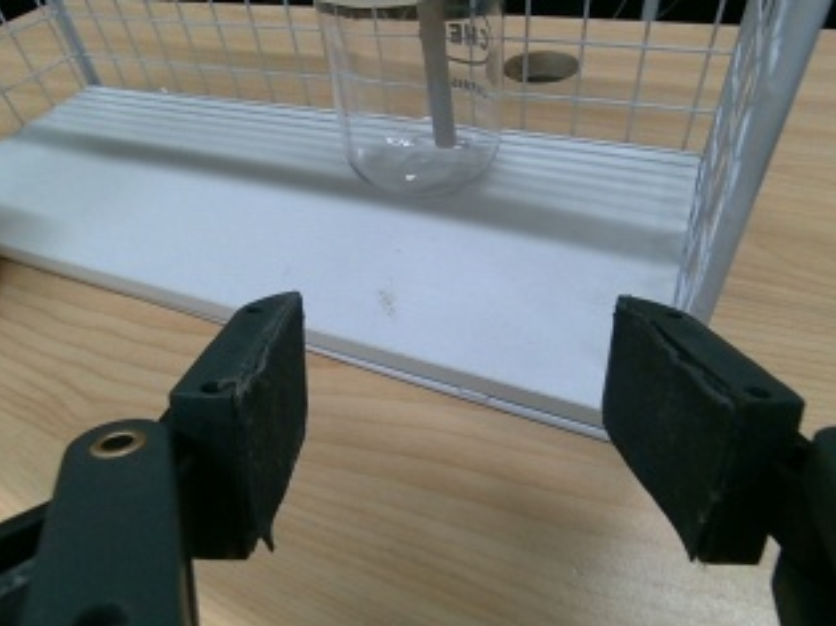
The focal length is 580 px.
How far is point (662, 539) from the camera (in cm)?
16.2
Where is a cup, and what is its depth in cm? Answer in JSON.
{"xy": [412, 51], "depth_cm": 20.1}
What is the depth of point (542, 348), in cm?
19.0
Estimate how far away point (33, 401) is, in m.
0.224
